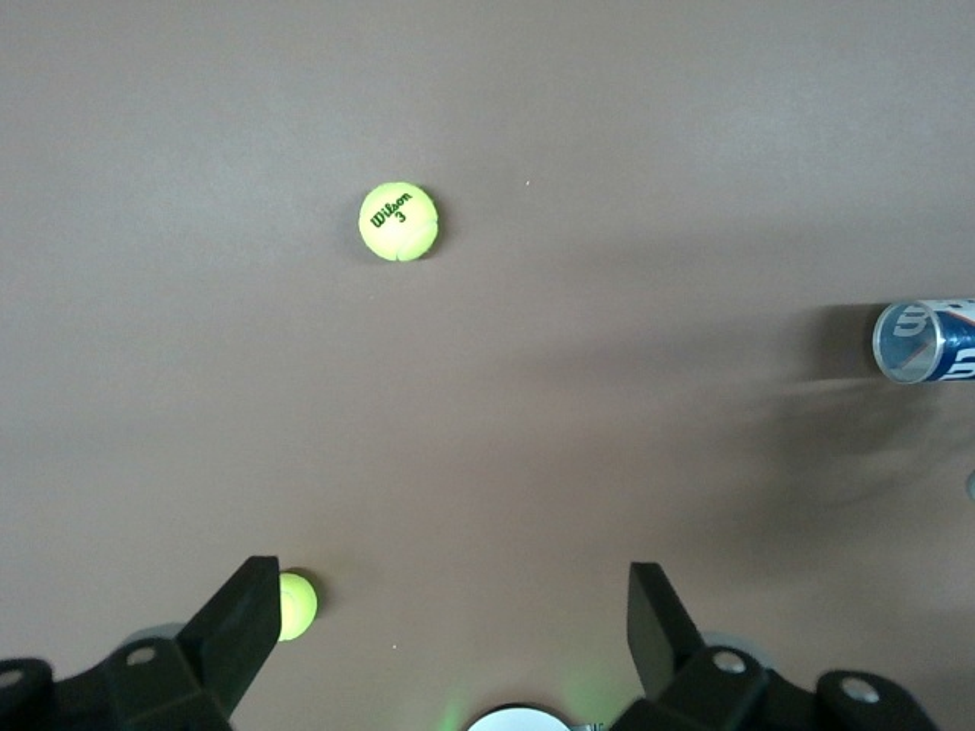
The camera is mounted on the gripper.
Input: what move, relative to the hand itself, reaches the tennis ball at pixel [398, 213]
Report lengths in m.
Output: left 0.069, then up 0.165, then forward 0.347
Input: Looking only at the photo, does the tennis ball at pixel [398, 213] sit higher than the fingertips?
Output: yes
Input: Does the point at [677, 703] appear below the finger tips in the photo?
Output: yes
